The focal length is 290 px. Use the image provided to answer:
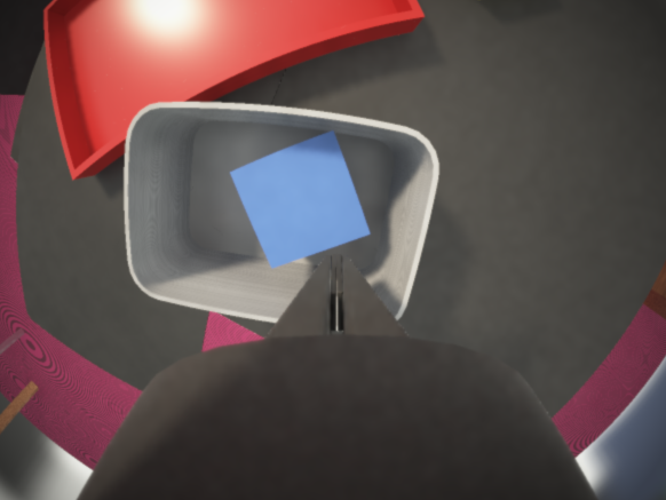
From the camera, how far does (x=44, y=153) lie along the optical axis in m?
0.173

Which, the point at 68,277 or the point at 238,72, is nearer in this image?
the point at 238,72

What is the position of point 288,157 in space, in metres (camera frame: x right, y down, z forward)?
(-0.021, -0.045, 0.134)

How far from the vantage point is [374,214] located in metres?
0.201

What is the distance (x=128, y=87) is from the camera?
161mm

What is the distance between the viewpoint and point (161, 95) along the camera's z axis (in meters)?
0.166

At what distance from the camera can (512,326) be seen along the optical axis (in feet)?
0.805

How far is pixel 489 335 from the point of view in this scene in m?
0.247

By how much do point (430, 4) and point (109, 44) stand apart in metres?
0.259

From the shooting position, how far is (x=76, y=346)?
0.814 feet

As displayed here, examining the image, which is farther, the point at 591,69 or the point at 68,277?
the point at 68,277

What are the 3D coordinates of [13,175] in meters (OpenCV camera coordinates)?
(-1.811, -0.401, 0.872)

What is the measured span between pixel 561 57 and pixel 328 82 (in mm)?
214

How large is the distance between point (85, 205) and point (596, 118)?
1.599 feet

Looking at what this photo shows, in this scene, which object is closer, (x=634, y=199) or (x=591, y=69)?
(x=591, y=69)

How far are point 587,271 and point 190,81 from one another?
0.409 meters

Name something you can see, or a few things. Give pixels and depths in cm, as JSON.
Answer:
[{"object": "tray", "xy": [198, 38], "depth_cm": 15.3}, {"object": "bin", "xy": [212, 227], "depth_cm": 20.1}, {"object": "cube", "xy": [301, 200], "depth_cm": 14.1}]

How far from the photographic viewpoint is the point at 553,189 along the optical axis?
20.0 cm
